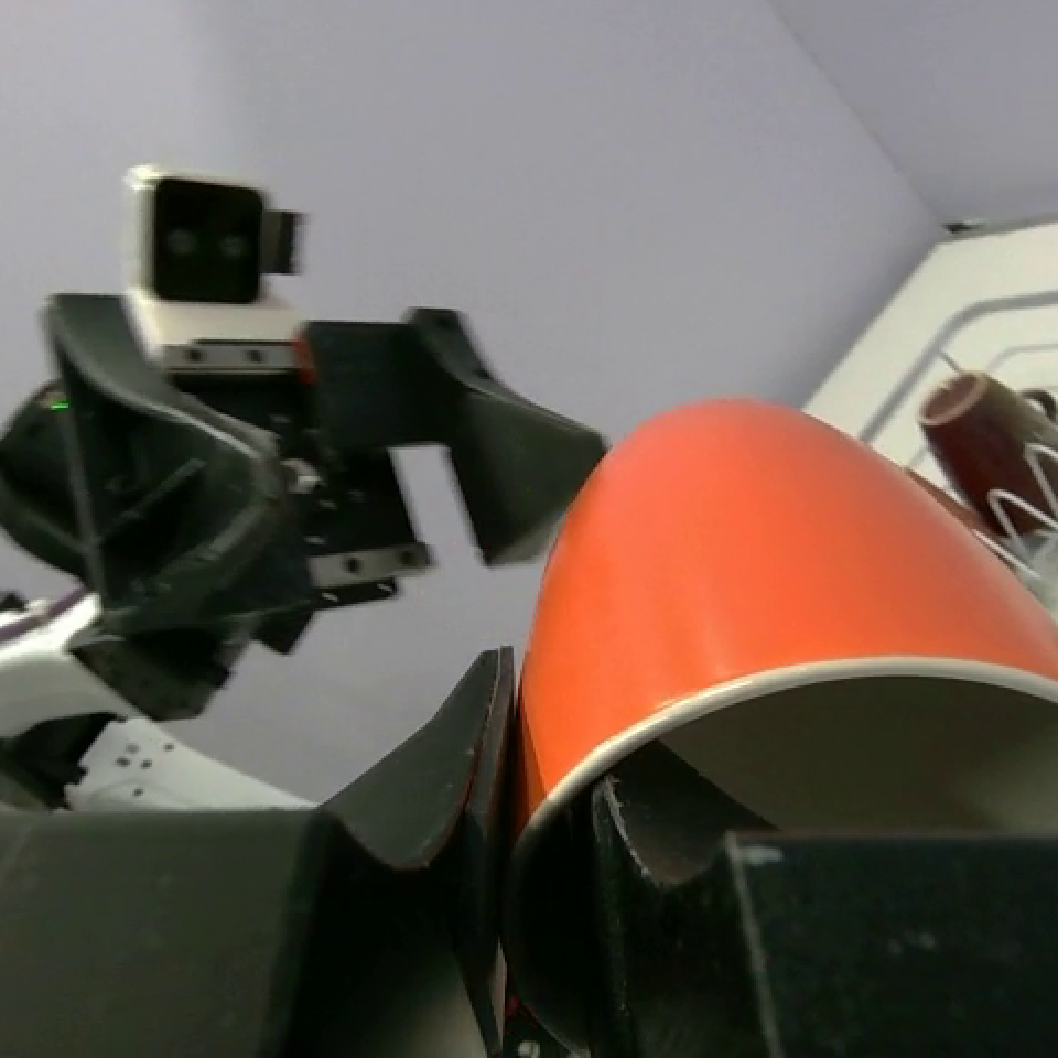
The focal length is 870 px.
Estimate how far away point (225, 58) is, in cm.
70.1
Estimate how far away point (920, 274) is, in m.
0.855
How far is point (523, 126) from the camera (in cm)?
77.1
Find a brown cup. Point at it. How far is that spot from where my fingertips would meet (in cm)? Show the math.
Where the fingertips would meet: pixel (540, 647), depth ≈ 14.9 cm
Brown cup: pixel (979, 424), depth ≈ 46.9 cm
Forward = object depth - fingertip depth = 46.9 - 14.9 = 32.0 cm
Right of the fingertips ≈ 23.6 cm
Down from the fingertips ≈ -8.2 cm
Distance = √(forward² + right² + down²) = √(32.0² + 23.6² + (-8.2)²) = 40.6 cm
